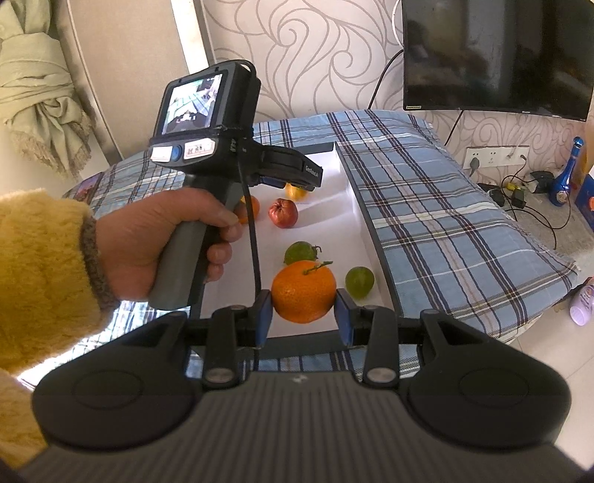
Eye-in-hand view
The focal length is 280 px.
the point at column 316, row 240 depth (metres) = 0.314
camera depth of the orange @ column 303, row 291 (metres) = 0.126
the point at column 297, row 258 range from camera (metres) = 0.269
